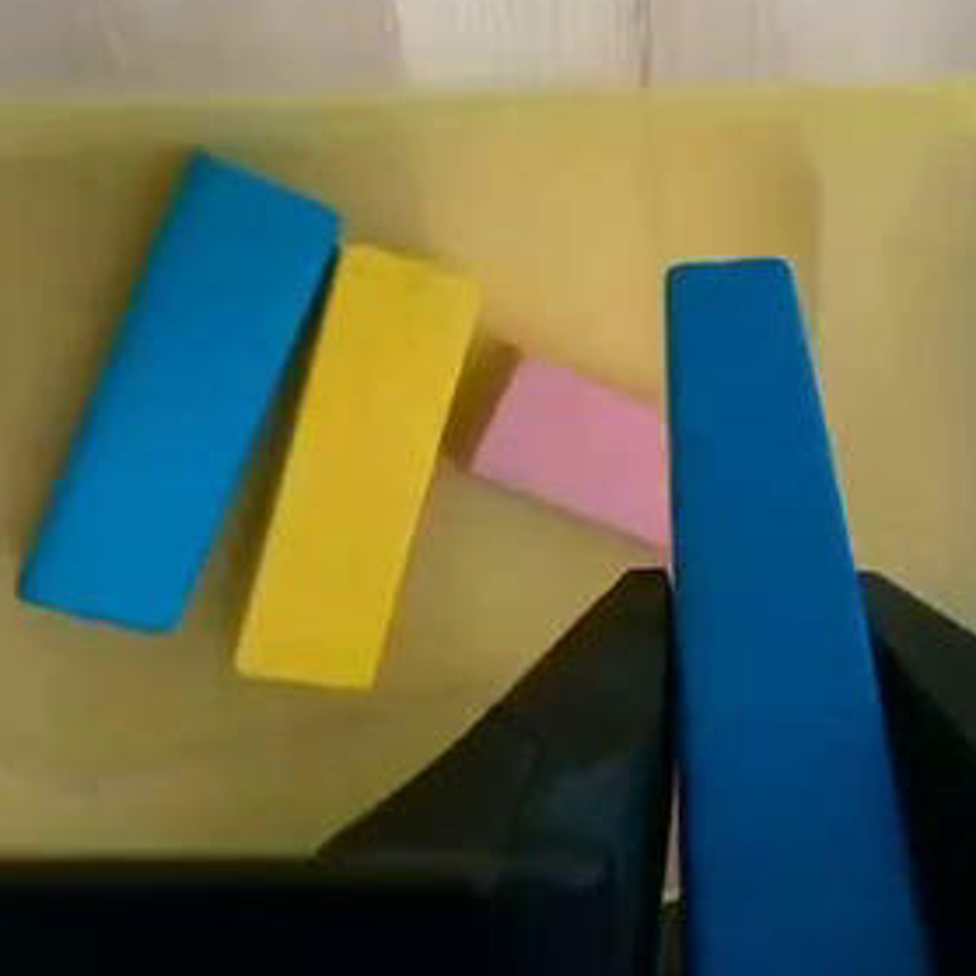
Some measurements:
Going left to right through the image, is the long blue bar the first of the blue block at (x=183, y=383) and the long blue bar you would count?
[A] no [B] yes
[A]
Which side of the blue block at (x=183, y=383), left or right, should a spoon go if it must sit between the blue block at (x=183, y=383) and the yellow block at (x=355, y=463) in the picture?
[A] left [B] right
[B]
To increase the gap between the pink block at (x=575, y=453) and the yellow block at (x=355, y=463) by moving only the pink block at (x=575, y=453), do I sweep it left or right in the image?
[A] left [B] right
[B]
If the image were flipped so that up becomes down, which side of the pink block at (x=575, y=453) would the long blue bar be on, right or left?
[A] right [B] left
[A]
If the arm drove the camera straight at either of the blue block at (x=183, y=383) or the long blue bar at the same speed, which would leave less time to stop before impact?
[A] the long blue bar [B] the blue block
[A]
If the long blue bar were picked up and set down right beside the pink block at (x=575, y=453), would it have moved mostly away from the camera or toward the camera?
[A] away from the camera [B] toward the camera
[A]
